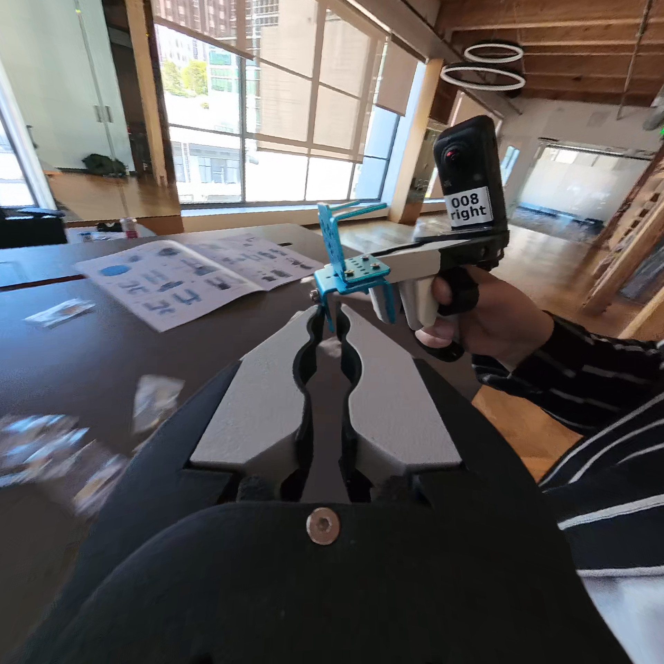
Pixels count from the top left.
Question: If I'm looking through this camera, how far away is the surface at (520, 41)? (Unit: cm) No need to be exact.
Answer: Roughly 453 cm.

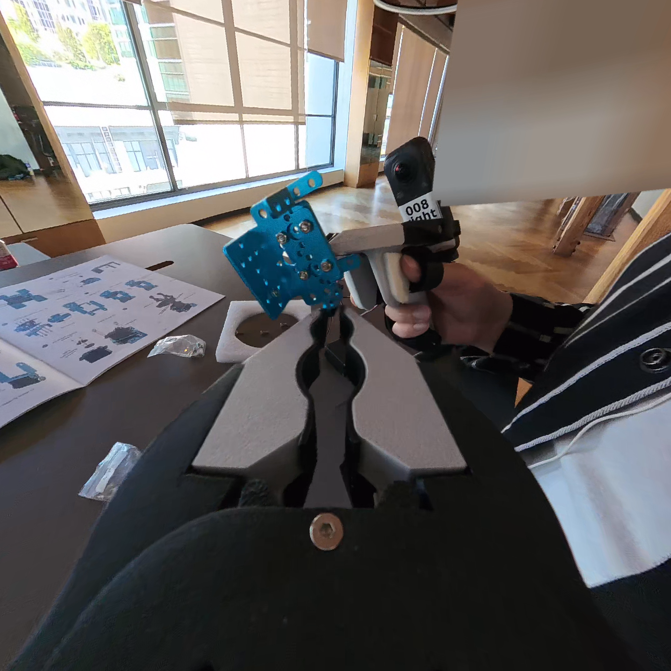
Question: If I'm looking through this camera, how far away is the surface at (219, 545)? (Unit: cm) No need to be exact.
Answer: Roughly 5 cm.

